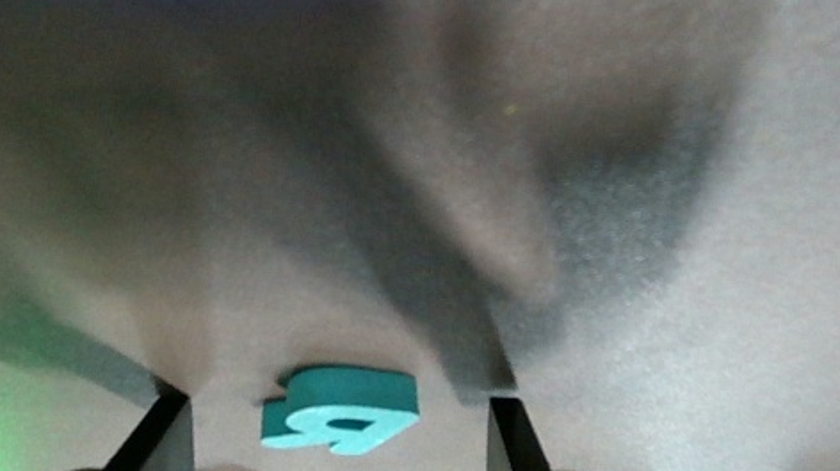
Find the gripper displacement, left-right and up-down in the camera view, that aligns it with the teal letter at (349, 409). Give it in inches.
Adjust 0.1 in to the right and 0.9 in up.

